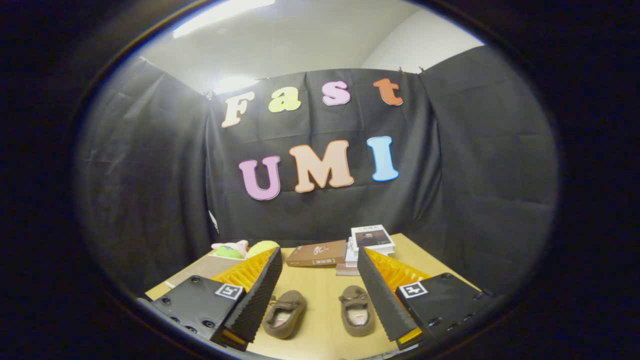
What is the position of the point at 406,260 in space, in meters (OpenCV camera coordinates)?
(0.348, 0.361, 0.569)

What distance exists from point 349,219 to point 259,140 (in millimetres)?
898

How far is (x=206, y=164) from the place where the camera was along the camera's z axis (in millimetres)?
1075

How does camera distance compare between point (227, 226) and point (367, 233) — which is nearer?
point (367, 233)

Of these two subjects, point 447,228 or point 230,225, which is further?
point 230,225

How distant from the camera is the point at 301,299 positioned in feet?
1.267

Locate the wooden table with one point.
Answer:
[320,345]

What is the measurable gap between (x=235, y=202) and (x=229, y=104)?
99.2 cm

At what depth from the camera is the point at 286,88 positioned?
106.0 cm

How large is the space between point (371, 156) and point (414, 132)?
1.231ft

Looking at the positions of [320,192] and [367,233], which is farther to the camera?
[320,192]

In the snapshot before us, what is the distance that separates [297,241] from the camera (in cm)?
108.7

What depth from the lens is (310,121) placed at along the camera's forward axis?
105.5 cm

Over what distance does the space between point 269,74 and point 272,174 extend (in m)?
1.139

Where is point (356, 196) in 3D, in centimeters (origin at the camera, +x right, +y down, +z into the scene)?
(20.1, 7.4, 103.6)

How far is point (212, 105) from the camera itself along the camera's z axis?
3.641 ft

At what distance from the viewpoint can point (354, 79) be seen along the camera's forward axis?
99.9 cm

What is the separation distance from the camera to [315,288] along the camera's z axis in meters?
0.484
